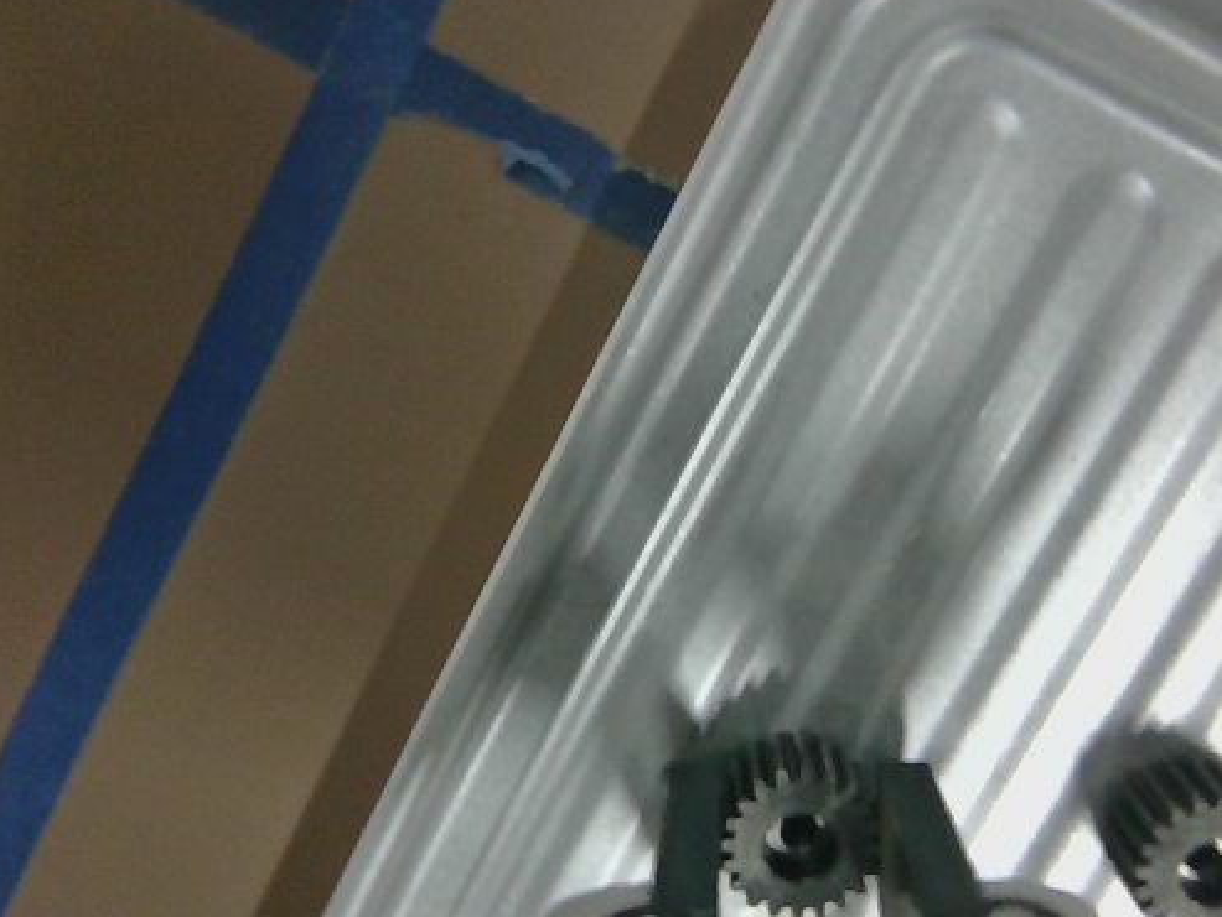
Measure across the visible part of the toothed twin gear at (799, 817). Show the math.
Actual size ≈ 2.2 cm
Opposite edges: (799, 734), (799, 915)
Apparent size = 915 − 734 = 181 px
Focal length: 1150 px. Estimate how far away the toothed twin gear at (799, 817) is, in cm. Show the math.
Distance from the camera = focal length × actual size ÷ apparent size = 1150 × 2.2 ÷ 181 = 14.0 cm
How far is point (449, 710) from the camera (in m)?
0.15
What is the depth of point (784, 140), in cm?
14.1
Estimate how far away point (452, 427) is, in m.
0.15
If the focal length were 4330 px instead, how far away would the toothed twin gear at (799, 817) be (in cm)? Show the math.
Distance from the camera = focal length × actual size ÷ apparent size = 4330 × 2.2 ÷ 181 = 52.6 cm
